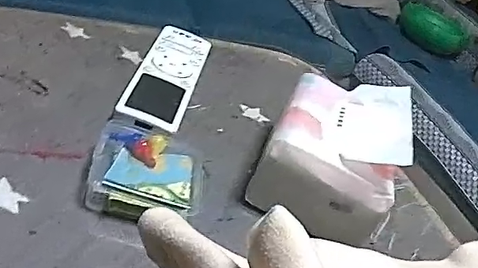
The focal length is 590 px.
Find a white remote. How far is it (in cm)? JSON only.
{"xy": [166, 77], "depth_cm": 42.6}
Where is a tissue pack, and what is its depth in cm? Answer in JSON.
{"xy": [332, 158], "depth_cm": 36.6}
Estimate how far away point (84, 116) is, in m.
0.37
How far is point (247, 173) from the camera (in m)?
0.41
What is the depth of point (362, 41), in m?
1.82
